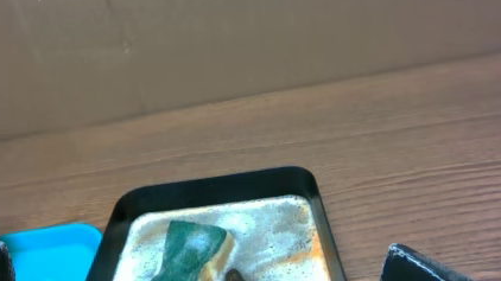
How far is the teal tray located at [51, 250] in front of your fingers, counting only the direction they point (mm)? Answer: Something like 226 mm.
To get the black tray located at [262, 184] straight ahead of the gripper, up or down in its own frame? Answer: It's down.
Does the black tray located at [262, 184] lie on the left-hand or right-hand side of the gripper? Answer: That's right.
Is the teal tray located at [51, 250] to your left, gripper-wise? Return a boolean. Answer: true
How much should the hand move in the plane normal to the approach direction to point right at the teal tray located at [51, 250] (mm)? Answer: Shift 146 mm to the left and 208 mm down.
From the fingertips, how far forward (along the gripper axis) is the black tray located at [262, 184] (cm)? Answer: Roughly 23.8 cm.
